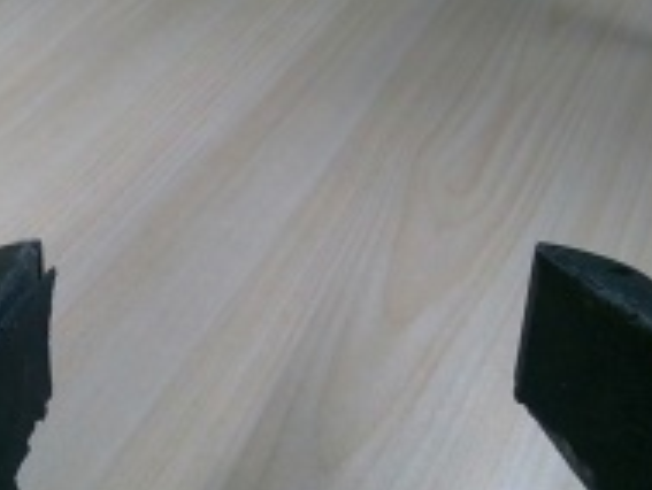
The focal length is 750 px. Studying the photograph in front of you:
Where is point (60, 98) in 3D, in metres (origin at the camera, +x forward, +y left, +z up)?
(0.209, 0.077, 0.043)

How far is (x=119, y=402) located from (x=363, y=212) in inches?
3.42

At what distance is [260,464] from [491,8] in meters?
0.199

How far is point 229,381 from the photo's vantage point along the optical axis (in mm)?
170

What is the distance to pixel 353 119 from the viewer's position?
233mm

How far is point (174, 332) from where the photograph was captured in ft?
0.571

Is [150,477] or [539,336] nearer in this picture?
[539,336]

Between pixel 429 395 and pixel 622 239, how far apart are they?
8.5 cm

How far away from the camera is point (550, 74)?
270 mm

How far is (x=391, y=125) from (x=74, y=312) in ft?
0.376

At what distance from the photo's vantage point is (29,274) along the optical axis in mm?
88

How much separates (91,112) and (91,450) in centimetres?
10.1

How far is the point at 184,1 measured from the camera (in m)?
0.249

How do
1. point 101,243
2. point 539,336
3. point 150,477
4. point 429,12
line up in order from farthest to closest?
point 429,12
point 101,243
point 150,477
point 539,336

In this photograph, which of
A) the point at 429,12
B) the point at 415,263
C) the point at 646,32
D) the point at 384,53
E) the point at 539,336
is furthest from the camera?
the point at 646,32

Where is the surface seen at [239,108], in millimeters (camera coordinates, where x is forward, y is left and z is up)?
(224, 27, 41)

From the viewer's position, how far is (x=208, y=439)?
0.161m

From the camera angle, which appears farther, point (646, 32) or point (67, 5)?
point (646, 32)

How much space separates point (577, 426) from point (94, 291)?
0.117 m

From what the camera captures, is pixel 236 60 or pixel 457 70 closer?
pixel 236 60

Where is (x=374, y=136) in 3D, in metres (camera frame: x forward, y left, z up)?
(0.231, -0.014, 0.033)

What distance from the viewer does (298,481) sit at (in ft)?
0.528

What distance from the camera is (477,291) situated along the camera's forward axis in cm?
20.4
